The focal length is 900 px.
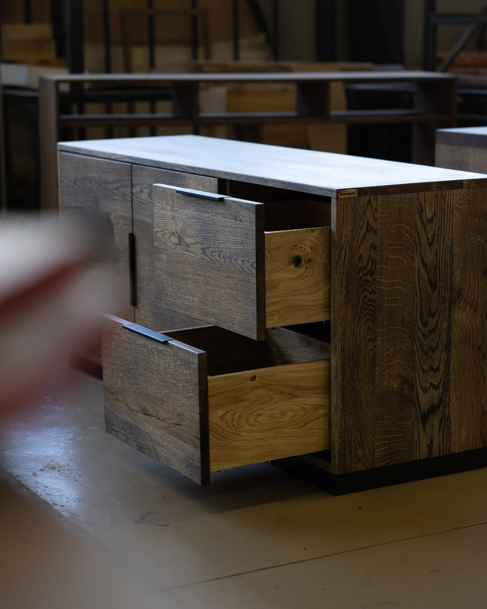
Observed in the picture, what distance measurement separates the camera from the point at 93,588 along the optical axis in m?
1.45

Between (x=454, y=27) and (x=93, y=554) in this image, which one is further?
(x=454, y=27)

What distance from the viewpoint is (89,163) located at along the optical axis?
2.44 metres

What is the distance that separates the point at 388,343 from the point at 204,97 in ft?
11.8

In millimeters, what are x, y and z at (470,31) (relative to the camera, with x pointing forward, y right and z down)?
(5289, 1335, -1606)

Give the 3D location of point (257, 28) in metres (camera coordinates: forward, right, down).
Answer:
(6.54, 0.10, -2.01)

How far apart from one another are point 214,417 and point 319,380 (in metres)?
0.23

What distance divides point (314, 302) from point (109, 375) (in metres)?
0.50

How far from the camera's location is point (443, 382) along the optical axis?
185 cm

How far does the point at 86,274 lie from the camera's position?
258 centimetres

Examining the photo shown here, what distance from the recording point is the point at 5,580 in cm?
147

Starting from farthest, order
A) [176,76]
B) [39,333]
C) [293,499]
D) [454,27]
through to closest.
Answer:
[454,27], [176,76], [39,333], [293,499]

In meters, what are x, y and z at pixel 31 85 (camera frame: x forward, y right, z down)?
(5.25, -1.24, -1.28)

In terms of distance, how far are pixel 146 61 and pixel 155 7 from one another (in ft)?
1.20

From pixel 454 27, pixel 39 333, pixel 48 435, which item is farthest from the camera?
pixel 454 27

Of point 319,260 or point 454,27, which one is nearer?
point 319,260

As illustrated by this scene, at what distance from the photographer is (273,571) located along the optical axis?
1.50 metres

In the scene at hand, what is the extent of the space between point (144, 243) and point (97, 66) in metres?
3.94

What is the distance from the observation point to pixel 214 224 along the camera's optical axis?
1744 millimetres

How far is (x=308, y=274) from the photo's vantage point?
5.56 feet

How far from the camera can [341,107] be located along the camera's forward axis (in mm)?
5656

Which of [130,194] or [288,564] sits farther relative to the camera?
[130,194]

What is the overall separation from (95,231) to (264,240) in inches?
38.3
